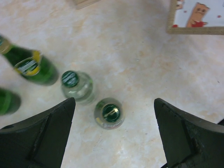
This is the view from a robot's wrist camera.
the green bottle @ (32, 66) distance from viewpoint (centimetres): 25.7
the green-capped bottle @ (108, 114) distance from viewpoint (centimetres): 17.7
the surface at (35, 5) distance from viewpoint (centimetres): 41.7
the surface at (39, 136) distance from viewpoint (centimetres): 8.1
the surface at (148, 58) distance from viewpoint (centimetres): 39.8
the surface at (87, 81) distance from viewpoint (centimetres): 24.4
